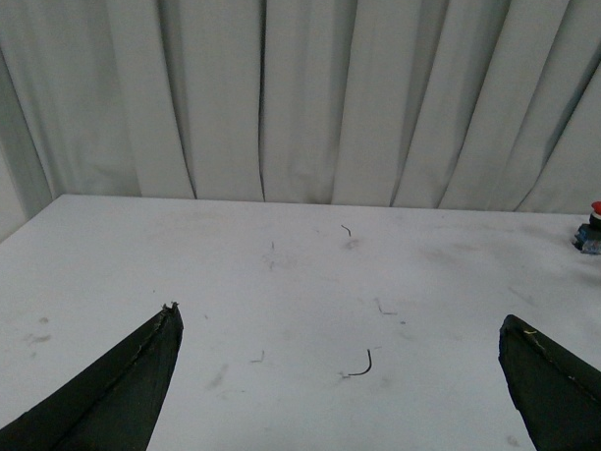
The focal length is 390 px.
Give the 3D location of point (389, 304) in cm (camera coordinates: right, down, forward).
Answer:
(11.1, 9.9, 49.0)

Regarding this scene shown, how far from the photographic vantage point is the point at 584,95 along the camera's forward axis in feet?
1.886

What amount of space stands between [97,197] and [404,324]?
57.0 centimetres

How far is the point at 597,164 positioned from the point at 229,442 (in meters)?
0.694

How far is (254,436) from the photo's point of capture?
1.096 feet

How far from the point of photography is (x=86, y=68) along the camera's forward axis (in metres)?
0.570

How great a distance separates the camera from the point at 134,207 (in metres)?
0.674

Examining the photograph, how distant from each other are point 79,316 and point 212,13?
417 mm

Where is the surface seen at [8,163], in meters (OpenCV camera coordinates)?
(-0.444, -0.094, 0.589)

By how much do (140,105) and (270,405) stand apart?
18.21 inches

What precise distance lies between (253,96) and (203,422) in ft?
1.432

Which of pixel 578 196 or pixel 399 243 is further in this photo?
pixel 578 196

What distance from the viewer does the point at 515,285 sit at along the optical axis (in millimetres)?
532

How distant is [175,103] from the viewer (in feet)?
1.962

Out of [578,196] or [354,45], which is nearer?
[354,45]

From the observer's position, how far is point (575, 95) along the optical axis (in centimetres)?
58.1

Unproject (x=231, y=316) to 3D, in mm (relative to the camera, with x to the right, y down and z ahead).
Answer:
(-82, 108, 460)

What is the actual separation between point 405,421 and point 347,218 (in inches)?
14.49

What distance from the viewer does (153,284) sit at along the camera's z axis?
0.506 metres

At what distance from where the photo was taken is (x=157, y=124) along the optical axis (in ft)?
1.980

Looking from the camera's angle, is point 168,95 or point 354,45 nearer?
point 354,45
